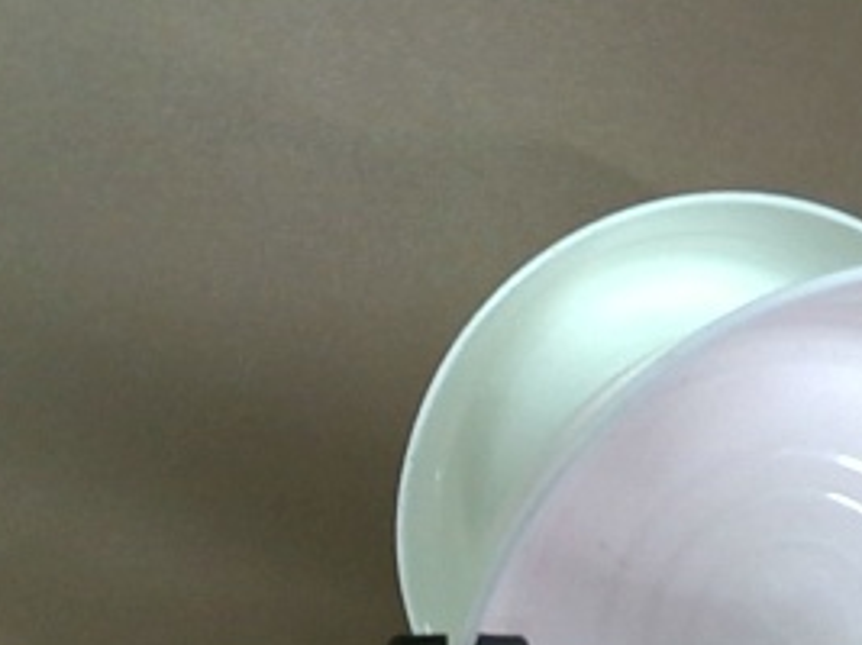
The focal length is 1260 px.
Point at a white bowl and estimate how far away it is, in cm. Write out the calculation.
Position in the image: (663, 269)
Opposite edges: (399, 523), (790, 197)
Size in the image = √((790 − 399)² + (523 − 197)²) = 509 px
Actual size ≈ 9.8 cm
Distance = focal length × actual size ÷ size in the image = 1260 × 9.8 ÷ 509 = 24.3 cm
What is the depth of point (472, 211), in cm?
26.2
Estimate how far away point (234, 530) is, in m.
0.260
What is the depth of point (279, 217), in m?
0.259
